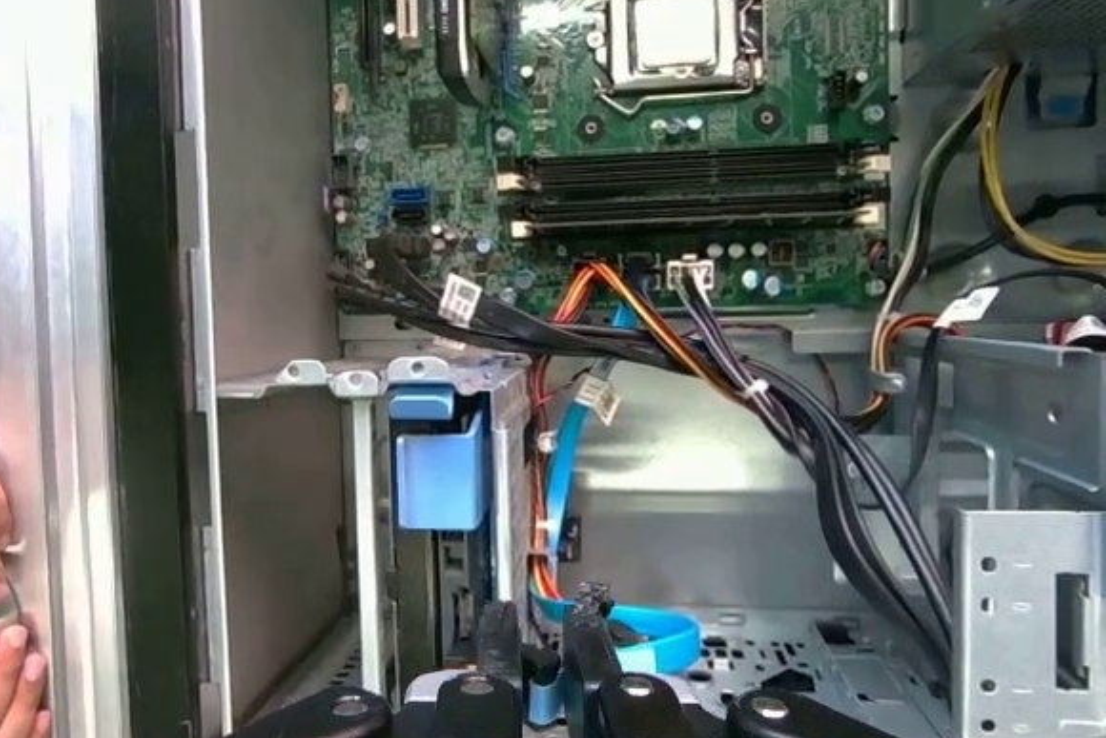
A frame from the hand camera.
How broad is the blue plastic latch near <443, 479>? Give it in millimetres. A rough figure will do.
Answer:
~25 millimetres
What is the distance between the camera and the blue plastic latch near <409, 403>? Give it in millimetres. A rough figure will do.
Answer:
~204 millimetres
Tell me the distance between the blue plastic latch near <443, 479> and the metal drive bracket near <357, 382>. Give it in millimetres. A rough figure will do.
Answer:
~36 millimetres
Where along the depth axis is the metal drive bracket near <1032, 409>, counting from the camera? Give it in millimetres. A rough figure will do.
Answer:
~210 millimetres
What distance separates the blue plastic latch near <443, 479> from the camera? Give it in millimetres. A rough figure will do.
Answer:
~207 millimetres
